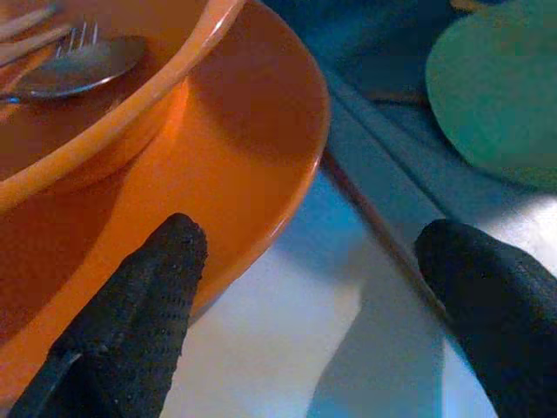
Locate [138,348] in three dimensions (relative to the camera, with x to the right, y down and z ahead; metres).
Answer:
(-0.026, 0.025, 0.063)

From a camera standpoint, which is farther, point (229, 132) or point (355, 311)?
point (229, 132)

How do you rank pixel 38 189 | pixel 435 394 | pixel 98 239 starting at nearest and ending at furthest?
1. pixel 38 189
2. pixel 435 394
3. pixel 98 239

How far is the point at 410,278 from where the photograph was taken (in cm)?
10.8

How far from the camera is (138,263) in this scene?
0.071 metres

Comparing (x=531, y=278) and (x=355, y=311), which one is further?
(x=355, y=311)

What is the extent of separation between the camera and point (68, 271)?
0.108m

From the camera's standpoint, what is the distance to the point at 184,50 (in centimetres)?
7.1

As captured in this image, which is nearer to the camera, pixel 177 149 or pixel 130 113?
pixel 130 113

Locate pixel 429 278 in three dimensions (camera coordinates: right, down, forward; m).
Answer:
(0.041, 0.018, 0.095)

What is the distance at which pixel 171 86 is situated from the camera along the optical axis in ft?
0.236

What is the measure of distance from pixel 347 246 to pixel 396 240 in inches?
0.64

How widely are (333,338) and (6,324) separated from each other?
3.64 inches

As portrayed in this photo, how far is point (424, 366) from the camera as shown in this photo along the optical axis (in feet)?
0.310

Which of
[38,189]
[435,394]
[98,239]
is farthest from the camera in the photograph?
[98,239]

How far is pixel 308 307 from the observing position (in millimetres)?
105

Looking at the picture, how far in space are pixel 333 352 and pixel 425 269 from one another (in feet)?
0.113

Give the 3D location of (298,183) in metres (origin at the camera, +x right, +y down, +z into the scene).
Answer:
(0.005, -0.008, 0.102)

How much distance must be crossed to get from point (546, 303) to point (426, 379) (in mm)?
42

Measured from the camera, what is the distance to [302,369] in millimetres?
97

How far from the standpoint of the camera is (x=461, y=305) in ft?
0.266
